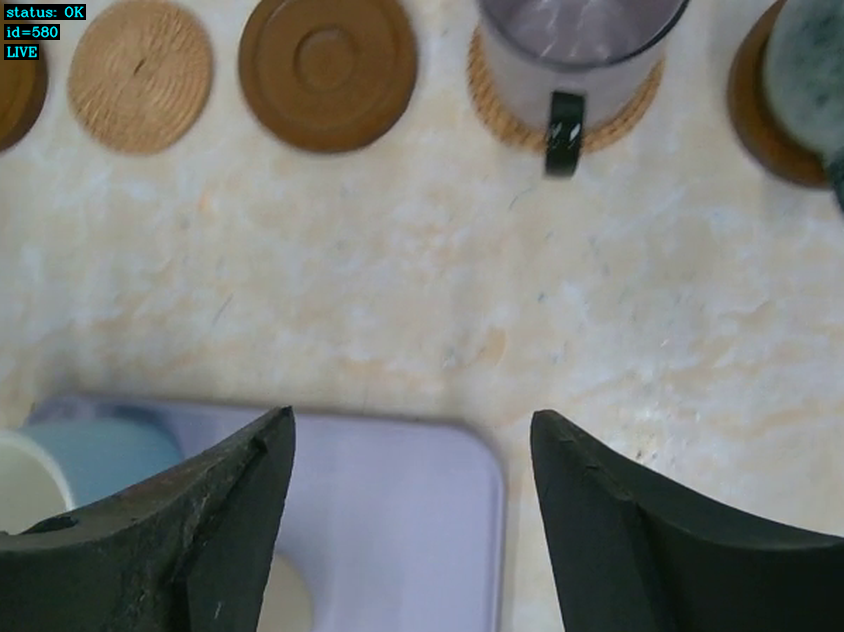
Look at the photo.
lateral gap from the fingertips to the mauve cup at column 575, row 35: right by 9 cm
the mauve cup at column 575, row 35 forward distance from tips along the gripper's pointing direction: 24 cm
